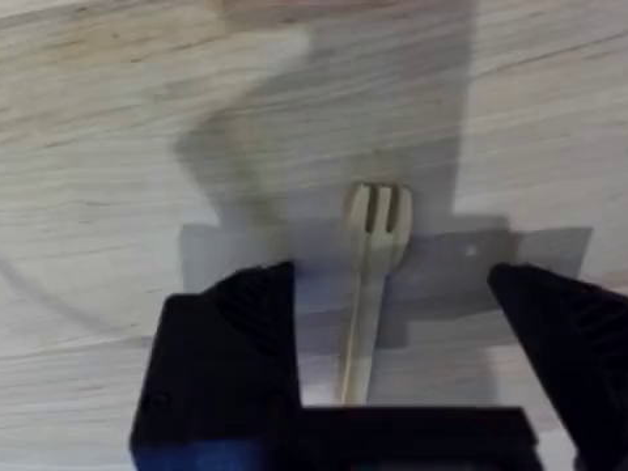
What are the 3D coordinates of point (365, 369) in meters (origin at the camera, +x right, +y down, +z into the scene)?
(0.024, 0.064, 0.227)

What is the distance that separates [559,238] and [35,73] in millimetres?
214

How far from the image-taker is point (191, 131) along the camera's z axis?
17.6 centimetres

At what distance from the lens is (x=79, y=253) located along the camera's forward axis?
0.631 ft

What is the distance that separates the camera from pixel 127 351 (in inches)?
8.42

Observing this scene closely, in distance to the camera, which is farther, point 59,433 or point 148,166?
point 59,433

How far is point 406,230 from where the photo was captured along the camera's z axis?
0.199 m

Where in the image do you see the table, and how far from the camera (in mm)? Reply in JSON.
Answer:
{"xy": [66, 196], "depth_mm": 183}

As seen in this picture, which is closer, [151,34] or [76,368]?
[151,34]

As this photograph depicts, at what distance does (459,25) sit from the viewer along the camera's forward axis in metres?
0.169

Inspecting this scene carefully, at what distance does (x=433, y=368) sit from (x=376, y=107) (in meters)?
0.127

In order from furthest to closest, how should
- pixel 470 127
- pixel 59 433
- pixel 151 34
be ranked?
pixel 59 433
pixel 470 127
pixel 151 34

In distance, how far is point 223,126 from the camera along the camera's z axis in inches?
6.95

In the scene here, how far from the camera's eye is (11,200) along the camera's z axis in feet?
0.594

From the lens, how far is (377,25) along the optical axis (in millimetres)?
167

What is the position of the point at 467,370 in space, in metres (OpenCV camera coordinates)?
(0.073, 0.065, 0.233)

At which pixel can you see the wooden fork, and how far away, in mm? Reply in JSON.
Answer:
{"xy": [370, 283], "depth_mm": 208}

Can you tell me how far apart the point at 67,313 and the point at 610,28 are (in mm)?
239

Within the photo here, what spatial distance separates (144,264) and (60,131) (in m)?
0.061
